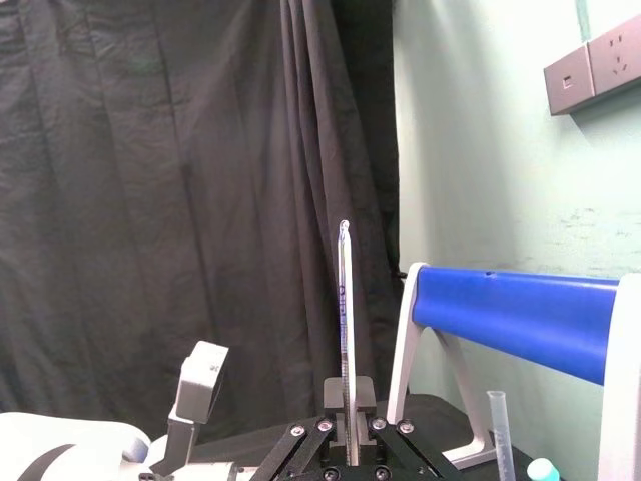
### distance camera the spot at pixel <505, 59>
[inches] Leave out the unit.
32.1

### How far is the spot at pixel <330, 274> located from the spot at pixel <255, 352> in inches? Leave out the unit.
14.0

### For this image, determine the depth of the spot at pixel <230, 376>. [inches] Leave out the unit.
45.9

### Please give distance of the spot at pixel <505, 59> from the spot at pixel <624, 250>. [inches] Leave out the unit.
17.7

